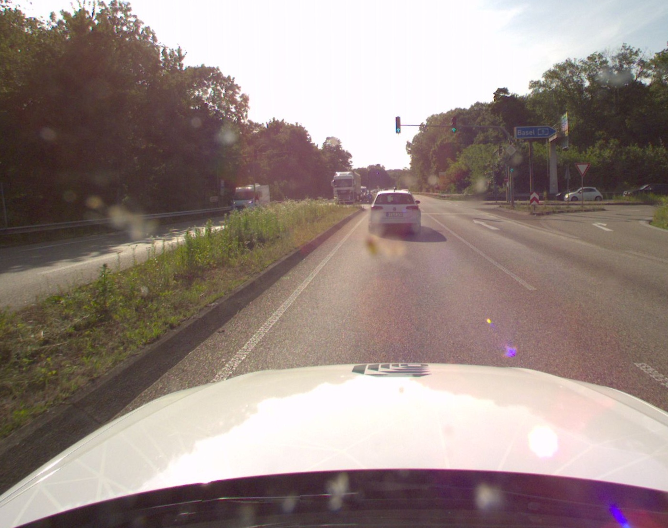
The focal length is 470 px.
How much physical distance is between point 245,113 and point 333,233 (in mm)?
40246

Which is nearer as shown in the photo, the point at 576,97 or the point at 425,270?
the point at 425,270

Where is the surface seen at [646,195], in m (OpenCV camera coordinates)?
(28.76, -6.03, 39.53)

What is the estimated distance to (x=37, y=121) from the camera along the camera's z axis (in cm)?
2353

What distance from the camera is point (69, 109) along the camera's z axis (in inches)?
957

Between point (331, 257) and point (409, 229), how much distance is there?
4.76 meters

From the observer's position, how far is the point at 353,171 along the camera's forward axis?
57.5 metres

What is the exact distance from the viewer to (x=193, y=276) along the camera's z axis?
25.4ft

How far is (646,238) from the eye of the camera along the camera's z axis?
13440 millimetres

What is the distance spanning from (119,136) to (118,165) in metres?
6.53

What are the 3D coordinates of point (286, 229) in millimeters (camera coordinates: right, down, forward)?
(-1421, -1124, 14822)

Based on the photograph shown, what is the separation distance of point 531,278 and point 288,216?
10412 millimetres

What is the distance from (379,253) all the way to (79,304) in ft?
21.2

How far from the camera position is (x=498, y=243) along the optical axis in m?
12.7

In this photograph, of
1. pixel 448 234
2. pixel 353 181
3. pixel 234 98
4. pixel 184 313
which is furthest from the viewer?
pixel 353 181

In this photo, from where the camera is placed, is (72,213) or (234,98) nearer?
(72,213)

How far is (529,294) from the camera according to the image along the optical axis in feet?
21.3

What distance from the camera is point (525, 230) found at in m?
16.3

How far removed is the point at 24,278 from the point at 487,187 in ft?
176

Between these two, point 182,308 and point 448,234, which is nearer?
point 182,308

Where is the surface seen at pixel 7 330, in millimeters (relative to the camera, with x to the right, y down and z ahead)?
(-3079, 575, 4986)

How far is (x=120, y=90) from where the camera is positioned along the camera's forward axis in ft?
85.5

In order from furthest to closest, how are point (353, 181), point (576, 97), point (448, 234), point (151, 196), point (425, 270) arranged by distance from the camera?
1. point (576, 97)
2. point (353, 181)
3. point (151, 196)
4. point (448, 234)
5. point (425, 270)
